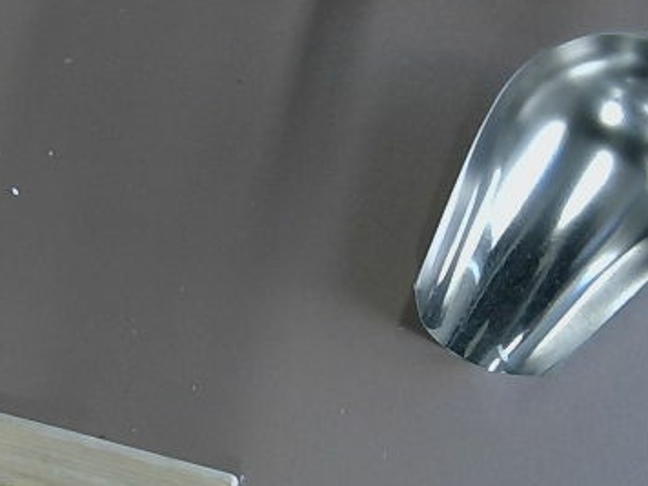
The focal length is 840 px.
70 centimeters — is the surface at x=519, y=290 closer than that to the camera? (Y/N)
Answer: Y.
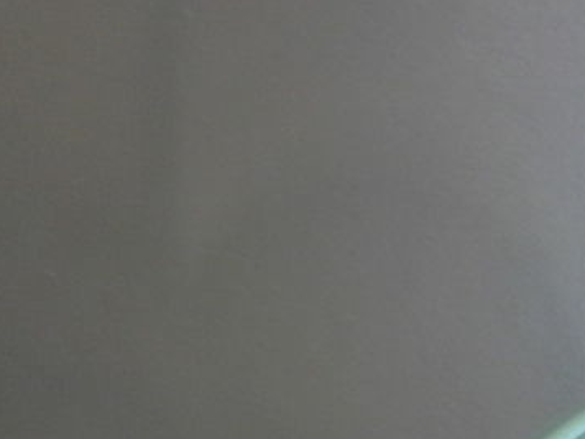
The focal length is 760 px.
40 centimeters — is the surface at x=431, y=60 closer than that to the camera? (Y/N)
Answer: Y.
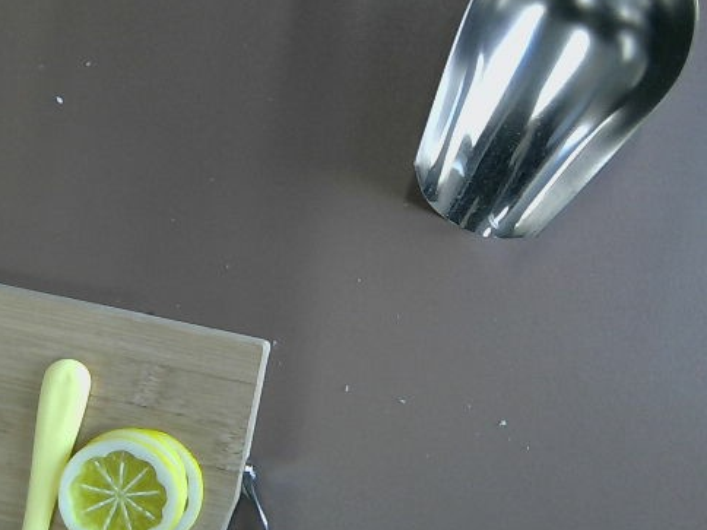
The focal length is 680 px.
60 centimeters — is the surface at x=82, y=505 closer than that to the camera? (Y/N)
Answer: Y.
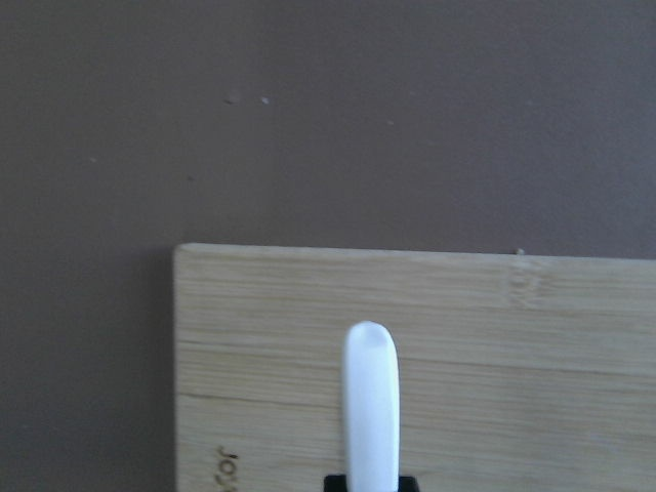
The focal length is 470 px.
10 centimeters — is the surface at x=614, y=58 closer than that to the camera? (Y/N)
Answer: N.
